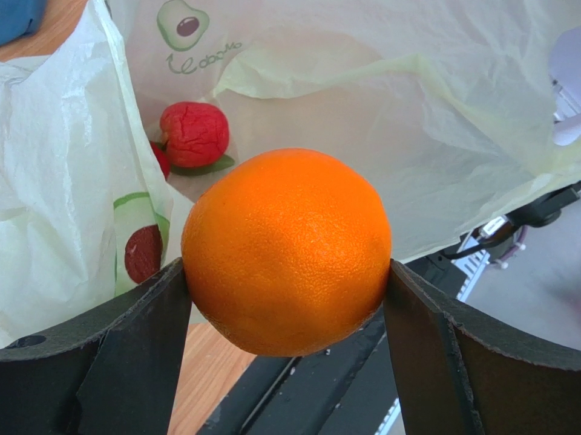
Of the two, the orange @ (x=287, y=251) and the red fruit @ (x=195, y=133), the farther is the red fruit.
In the real scene, the red fruit @ (x=195, y=133) and the orange @ (x=287, y=251) are separated by 0.286m, point to point.
Of the spot at (x=577, y=359) and the spot at (x=118, y=299), the camera is closer to the spot at (x=577, y=359).
The spot at (x=222, y=273) has a depth from the camera of 0.116m.
